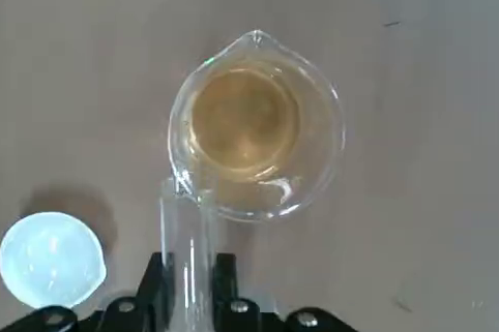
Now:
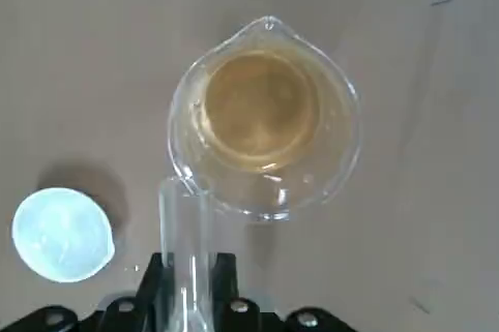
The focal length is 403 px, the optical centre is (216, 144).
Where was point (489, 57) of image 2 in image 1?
[442, 68]
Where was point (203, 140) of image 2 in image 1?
[193, 152]
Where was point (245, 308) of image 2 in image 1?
on the gripper
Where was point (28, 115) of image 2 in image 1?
[13, 141]
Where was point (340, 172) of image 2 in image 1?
[319, 180]
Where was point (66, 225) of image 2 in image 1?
[55, 250]
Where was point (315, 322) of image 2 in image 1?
on the gripper
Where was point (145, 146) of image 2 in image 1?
[132, 166]
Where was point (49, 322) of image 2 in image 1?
on the gripper
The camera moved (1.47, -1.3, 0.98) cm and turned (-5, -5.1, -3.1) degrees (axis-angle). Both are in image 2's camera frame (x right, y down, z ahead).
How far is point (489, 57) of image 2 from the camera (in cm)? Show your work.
Match in image 1: (442, 68)
Lens distortion: small
Without the rotation = (442, 68) rotated by (5, 5.1, 3.1) degrees = (502, 40)
Shift in y = 40 - 57 = -17 px
Pixels from centre = 40 - 144 = -104 px
Depth = (focal length * move down - pixels from centre * move ahead) / shift = (403 * (-1.3) - (-104) * 0.98) / (-17) = (-523.9 - (-101.92)) / (-17) = -421.98 / (-17) = 24.8 cm
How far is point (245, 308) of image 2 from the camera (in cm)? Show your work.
Match in image 1: it moves with the camera, so can't triangulate
Depth by eye ~ 10.7 cm
